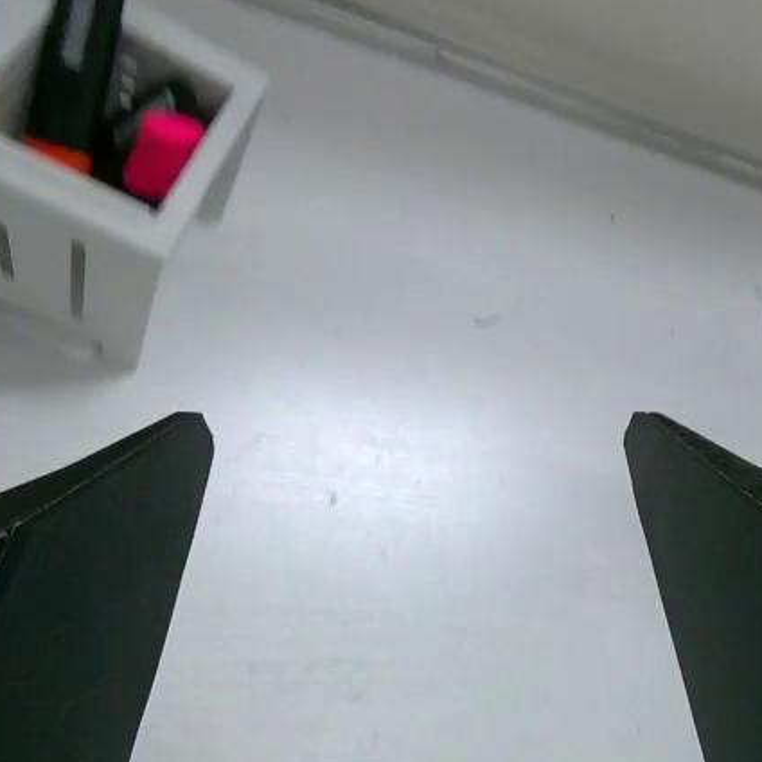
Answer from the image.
Are the gripper fingertips closer than 480 millimeters to the white slatted box at (44, 259)?

Yes

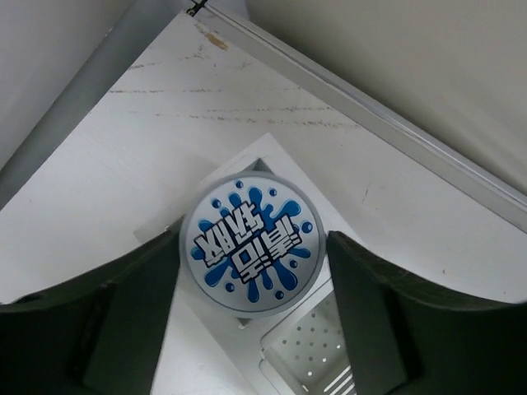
Are the gripper fingertips closer than 40 millimeters to the white slatted box at (263, 350)?

No

